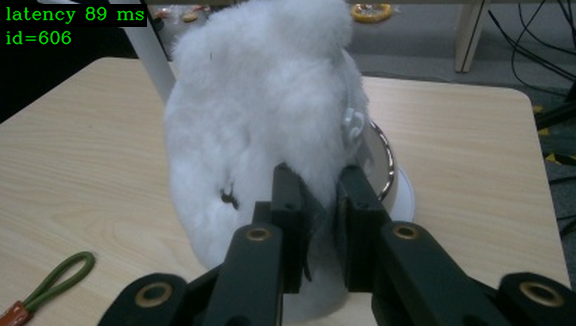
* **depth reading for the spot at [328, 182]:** 0.091 metres
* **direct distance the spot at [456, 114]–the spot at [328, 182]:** 0.363 metres
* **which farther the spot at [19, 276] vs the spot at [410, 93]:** The spot at [410, 93]
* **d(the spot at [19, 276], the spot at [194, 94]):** 0.332 metres
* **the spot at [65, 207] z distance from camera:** 0.374 metres
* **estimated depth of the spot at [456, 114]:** 0.386 metres
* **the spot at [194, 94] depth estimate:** 0.141 metres
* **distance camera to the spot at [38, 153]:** 0.457 metres
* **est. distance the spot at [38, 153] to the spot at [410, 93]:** 0.557 metres
